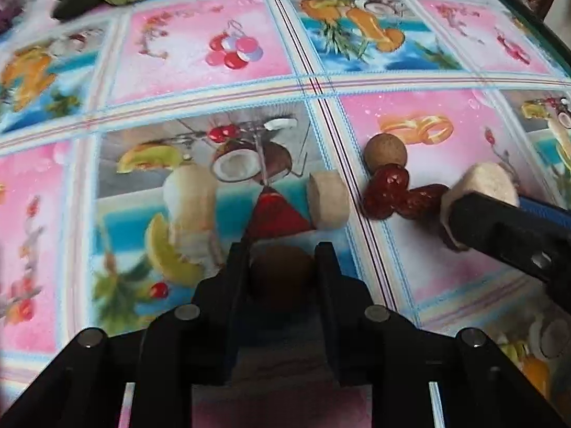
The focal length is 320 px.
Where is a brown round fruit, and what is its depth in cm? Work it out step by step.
Pixel: (385, 147)
Opposite edges: (363, 157), (405, 146)
Apparent size = sqrt((405 - 363)**2 + (157 - 146)**2) = 43 px
True size ~ 2.1 cm
Depth = focal length * true size / apparent size = 320 * 2.1 / 43 = 15.6 cm
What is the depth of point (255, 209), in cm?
14.6
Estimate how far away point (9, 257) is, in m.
0.122
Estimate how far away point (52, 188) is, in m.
0.146
